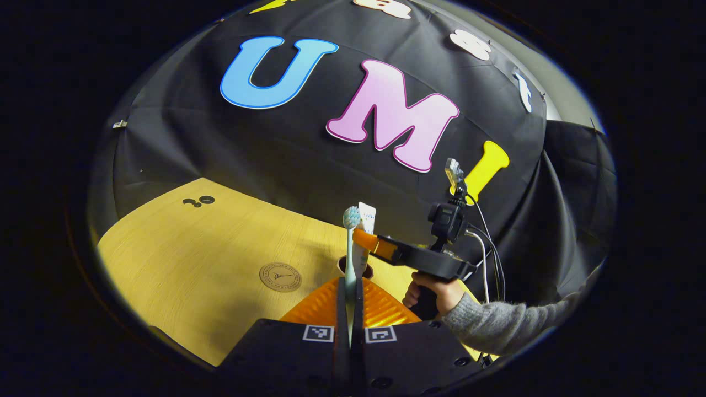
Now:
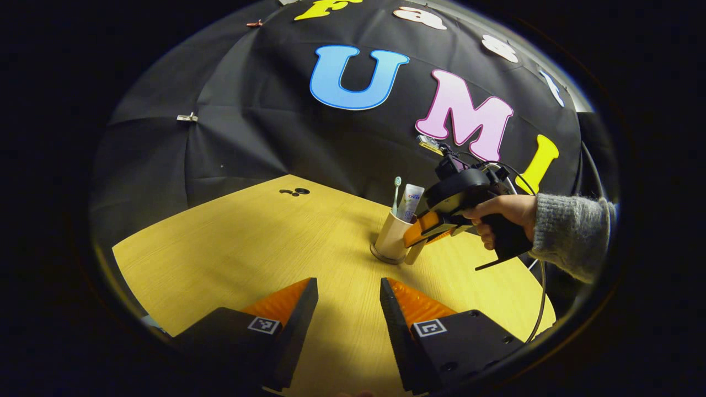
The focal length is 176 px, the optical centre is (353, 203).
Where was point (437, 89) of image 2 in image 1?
[363, 82]
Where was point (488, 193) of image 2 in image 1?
moved
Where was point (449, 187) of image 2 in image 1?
moved
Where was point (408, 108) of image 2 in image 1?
[322, 105]
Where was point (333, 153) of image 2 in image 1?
[240, 156]
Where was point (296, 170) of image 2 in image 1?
[208, 173]
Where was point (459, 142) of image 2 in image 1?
[380, 146]
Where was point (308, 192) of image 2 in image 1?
[213, 200]
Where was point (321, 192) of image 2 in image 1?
[226, 201]
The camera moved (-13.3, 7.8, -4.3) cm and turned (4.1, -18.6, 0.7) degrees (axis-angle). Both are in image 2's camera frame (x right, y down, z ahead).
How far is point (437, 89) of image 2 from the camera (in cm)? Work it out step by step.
In image 1: (363, 82)
Lens distortion: too large to triangulate
Depth ≈ 41.9 cm
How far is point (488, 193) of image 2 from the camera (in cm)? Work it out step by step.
In image 1: it moved, so can't triangulate
Depth ≈ 19.3 cm
